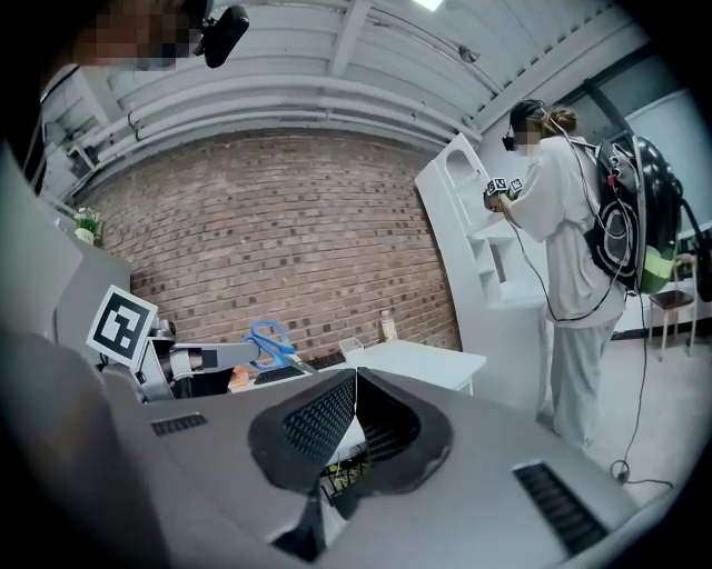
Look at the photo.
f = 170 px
- What's the depth to the spot at pixel (406,345) (millimetres)? No need to be exact.
- roughly 810 mm
- which one is more distant the spot at pixel (369,188) or the scissors @ (268,343)
- the spot at pixel (369,188)
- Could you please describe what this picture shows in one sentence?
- A wide-angle view from a gripper shows a white table with a few items in front of a brick wall, while a person in light clothing with a backpack and headset stands by a white shelf unit on the right.
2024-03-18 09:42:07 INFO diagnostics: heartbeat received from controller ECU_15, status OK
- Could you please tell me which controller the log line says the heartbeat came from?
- The heartbeat came from controller ECU_15.
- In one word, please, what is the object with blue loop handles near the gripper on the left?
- Scissors
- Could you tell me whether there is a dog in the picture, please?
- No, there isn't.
